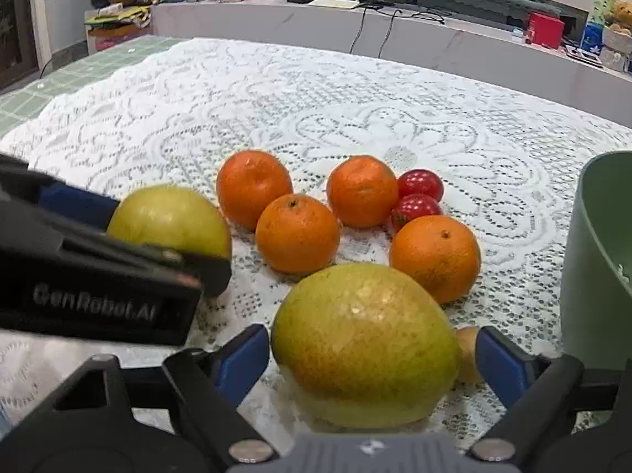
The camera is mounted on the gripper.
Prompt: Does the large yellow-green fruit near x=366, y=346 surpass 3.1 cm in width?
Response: Yes

